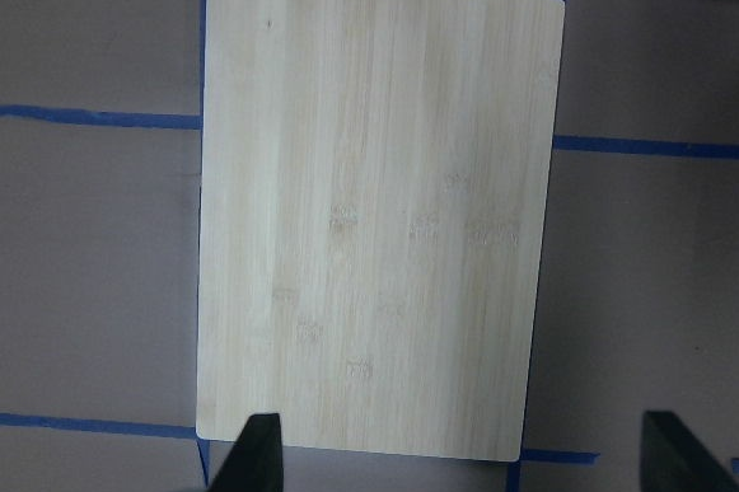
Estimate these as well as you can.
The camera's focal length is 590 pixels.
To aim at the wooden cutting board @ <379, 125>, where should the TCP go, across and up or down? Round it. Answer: 4 centimeters left and 9 centimeters up
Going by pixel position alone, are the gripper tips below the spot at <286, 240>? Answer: yes
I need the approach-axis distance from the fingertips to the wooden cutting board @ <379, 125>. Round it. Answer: 26 centimeters
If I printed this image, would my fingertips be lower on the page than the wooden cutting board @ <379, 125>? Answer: yes
